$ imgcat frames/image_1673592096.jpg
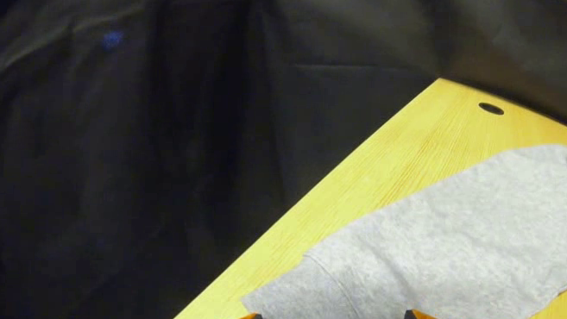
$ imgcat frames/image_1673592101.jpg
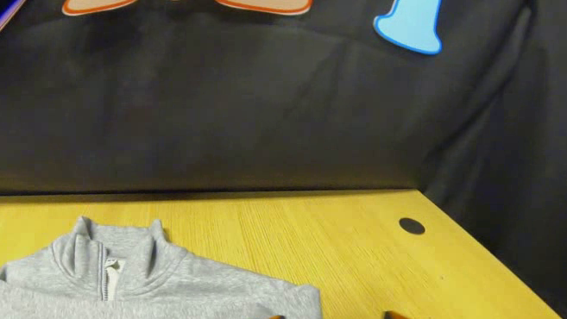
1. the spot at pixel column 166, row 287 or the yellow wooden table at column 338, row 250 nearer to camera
spot at pixel column 166, row 287
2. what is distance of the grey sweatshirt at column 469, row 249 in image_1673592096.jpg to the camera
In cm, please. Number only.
17.4
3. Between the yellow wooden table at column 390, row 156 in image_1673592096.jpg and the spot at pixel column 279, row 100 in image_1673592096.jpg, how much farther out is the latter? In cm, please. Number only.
35.6
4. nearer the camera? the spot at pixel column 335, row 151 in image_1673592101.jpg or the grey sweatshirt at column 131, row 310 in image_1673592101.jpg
grey sweatshirt at column 131, row 310 in image_1673592101.jpg
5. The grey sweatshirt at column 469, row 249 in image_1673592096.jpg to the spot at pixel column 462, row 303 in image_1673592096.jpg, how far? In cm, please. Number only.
5.8
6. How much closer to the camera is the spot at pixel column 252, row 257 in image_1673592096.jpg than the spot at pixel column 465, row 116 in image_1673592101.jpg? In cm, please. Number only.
29.9
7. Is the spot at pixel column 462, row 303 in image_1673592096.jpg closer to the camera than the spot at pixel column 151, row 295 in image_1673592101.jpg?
Yep
